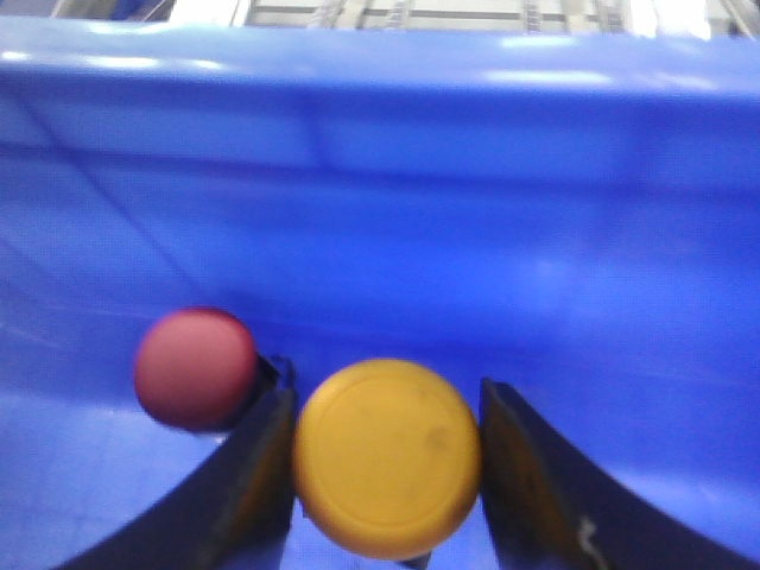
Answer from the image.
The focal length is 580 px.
Could you tell me whether the red button @ column 194, row 367 would fit into a gap 5 centimeters wide?
Answer: Yes
checking depth order, the red button @ column 194, row 367 or the yellow button @ column 387, row 457 nearer the camera?
Answer: The yellow button is the nearer one.
Tell me how far it is between the red button @ column 194, row 367 and the yellow button @ column 387, row 457. Answer in centimetres. A rough figure will do.
Answer: Close to 9 centimeters.
